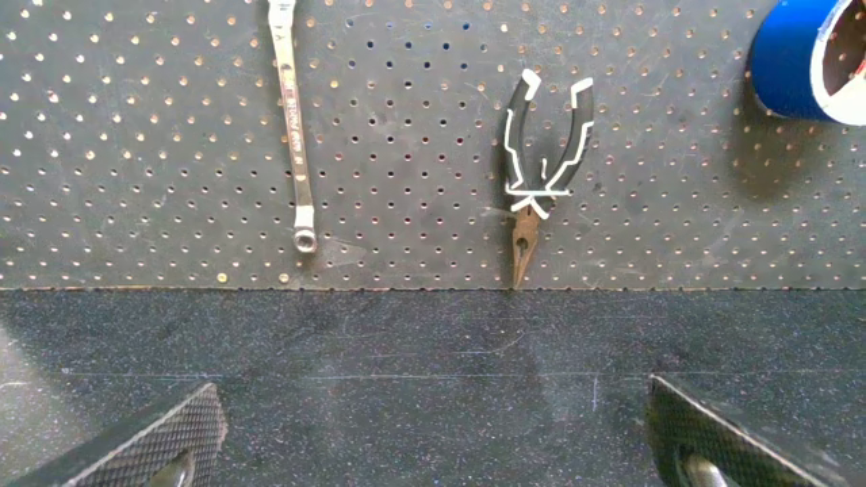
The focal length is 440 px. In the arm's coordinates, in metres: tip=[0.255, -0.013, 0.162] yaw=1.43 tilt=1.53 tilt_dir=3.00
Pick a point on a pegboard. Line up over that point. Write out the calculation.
Pegboard: at (713, 203)
Spot straight below the gripper: below the picture
Error right in the picture ≈ 0.223 m
Error up in the picture ≈ 0.274 m
Picture right, in the arm's axes = (cos(yaw), sin(yaw)) = (cos(1.43), sin(1.43)) = (0.140, 0.990)
Picture up, in the arm's axes = (-sin(yaw), cos(yaw)) = (-0.990, 0.140)
Move = error right × picture right + error up × picture up = 0.223 × (0.140, 0.990) + 0.274 × (-0.990, 0.140) = (-0.240, 0.259) m
New position = tip + move = (0.255, -0.013) + (-0.240, 0.259) = (0.015, 0.246) m
Distance to move = √((-0.240)² + 0.259²) = 0.353 m
Lined up before the move (within 0.02 m)? 0.353 ≥ 0.02, so no
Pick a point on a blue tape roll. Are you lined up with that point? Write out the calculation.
Blue tape roll: at (789, 48)
Spot straight below the gripper: below the picture
Error right in the picture ≈ 0.221 m
Error up in the picture ≈ 0.259 m
Picture right, in the arm's axes = (cos(yaw), sin(yaw)) = (cos(1.43), sin(1.43)) = (0.140, 0.990)
Picture up, in the arm's axes = (-sin(yaw), cos(yaw)) = (-0.990, 0.140)
Move = error right × picture right + error up × picture up = 0.221 × (0.140, 0.990) + 0.259 × (-0.990, 0.140) = (-0.225, 0.255) m
New position = tip + move = (0.255, -0.013) + (-0.225, 0.255) = (0.030, 0.242) m
Distance to move = √((-0.225)² + 0.255²) = 0.340 m
Lined up (within 0.02 m)? 0.340 ≥ 0.02, so no
